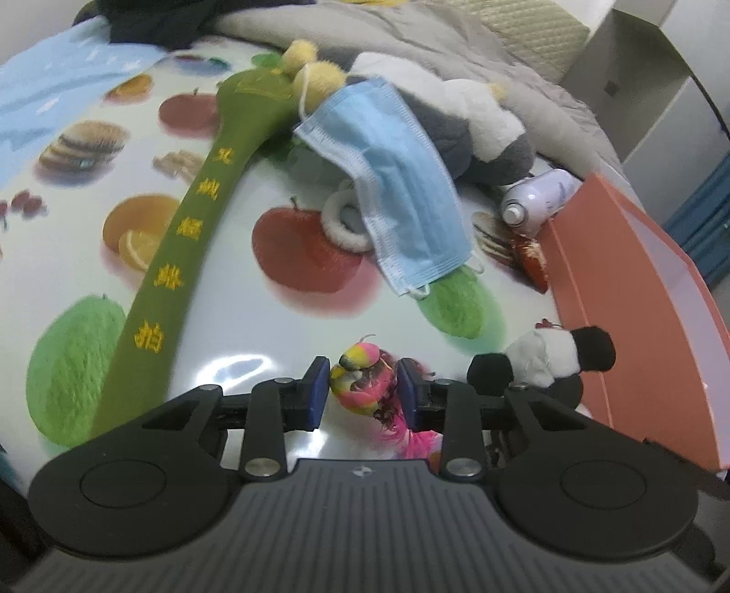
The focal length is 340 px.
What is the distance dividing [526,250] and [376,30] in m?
0.590

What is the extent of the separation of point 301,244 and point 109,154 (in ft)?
0.670

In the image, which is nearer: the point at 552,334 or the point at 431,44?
the point at 552,334

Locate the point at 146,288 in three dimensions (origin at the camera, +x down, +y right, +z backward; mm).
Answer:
(1, -116, -155)

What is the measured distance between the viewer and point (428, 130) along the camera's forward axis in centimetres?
27.9

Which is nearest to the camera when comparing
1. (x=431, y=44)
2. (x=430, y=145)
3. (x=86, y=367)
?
(x=86, y=367)

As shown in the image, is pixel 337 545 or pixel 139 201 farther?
pixel 139 201

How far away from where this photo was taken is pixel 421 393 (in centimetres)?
10.7

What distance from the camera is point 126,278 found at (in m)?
0.177

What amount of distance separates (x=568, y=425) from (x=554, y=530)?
0.042 meters

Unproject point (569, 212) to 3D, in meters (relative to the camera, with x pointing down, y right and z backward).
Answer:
(-0.087, 0.241, -0.343)

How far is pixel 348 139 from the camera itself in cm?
23.6

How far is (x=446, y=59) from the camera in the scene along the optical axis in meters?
0.532

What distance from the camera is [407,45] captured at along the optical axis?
0.600 m

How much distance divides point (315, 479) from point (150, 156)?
0.299 meters

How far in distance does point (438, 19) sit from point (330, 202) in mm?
979

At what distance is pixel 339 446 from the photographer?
0.561 feet

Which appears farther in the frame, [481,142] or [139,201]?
[481,142]

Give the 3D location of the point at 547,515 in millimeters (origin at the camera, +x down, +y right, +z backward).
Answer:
(39, 31, -42)

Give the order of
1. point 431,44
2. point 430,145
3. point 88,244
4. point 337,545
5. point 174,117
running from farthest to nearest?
1. point 431,44
2. point 174,117
3. point 430,145
4. point 88,244
5. point 337,545

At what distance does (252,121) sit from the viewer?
258 millimetres

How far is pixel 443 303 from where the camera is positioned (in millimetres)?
263

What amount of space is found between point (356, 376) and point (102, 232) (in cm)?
20.0
